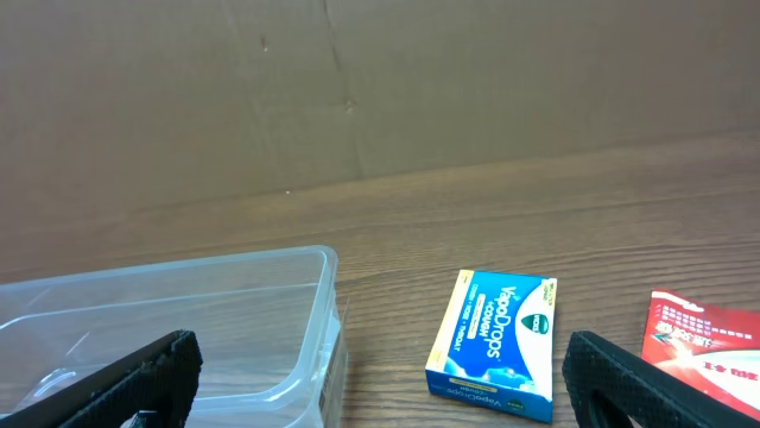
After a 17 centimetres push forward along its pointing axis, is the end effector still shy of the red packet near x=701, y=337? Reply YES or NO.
NO

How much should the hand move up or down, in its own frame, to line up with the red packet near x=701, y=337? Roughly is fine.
down 4 inches

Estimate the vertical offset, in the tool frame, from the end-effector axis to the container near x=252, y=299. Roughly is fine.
down 5 inches

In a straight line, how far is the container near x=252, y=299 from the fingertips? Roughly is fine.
10 inches

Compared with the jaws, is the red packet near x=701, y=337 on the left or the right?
right

